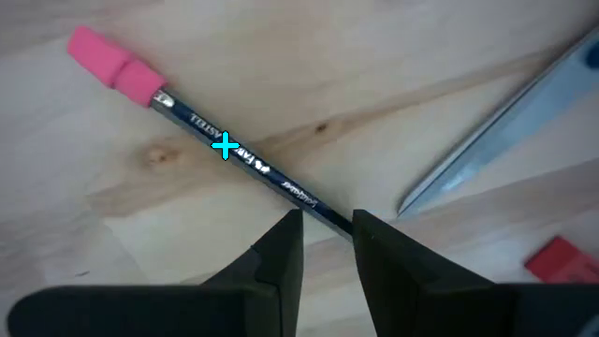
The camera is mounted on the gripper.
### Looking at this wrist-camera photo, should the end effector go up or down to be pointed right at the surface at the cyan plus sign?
Up

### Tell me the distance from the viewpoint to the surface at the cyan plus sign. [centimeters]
10.0 cm

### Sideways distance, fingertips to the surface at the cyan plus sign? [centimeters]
3.5 cm to the left

